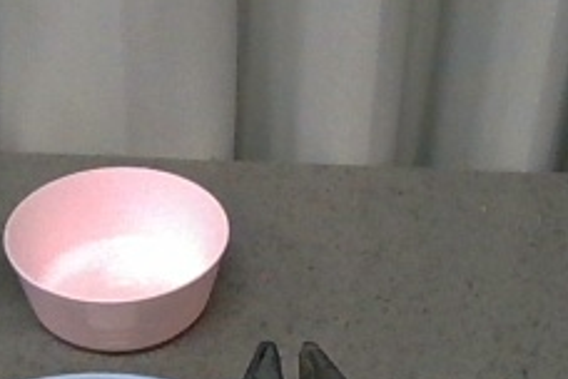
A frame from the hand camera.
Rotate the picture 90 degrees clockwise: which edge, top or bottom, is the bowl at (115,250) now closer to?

top

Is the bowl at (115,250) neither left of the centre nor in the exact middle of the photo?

no

